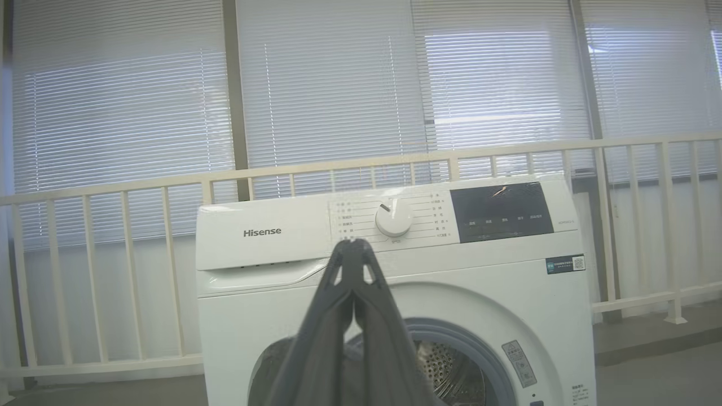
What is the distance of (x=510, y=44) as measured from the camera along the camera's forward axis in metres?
1.253

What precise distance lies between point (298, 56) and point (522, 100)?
1.013 metres

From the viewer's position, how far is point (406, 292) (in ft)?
1.235

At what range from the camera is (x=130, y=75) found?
1.145 meters

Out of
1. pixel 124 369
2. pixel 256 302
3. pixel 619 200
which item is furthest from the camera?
pixel 619 200

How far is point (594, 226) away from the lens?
123.4 cm

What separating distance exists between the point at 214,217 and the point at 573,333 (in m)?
0.512

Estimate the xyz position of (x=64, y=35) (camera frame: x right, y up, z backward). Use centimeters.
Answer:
(-129.2, 70.0, -114.1)

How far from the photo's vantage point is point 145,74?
114.7 centimetres

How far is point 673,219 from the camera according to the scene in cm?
117.4

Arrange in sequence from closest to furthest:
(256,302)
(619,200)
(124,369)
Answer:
1. (256,302)
2. (124,369)
3. (619,200)

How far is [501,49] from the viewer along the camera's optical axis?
1.253m

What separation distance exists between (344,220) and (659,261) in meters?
1.666

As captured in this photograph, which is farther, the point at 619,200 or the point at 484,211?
the point at 619,200

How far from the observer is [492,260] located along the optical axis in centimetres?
37.2

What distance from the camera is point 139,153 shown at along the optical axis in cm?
112.5

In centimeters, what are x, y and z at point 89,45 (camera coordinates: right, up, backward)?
(-116.3, 64.3, -114.4)

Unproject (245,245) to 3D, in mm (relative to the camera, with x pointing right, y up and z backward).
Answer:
(-153, -68, -373)

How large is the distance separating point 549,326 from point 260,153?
1095 mm

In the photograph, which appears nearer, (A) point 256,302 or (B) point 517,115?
(A) point 256,302

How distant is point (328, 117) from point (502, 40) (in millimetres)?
869

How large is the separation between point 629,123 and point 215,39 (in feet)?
6.253
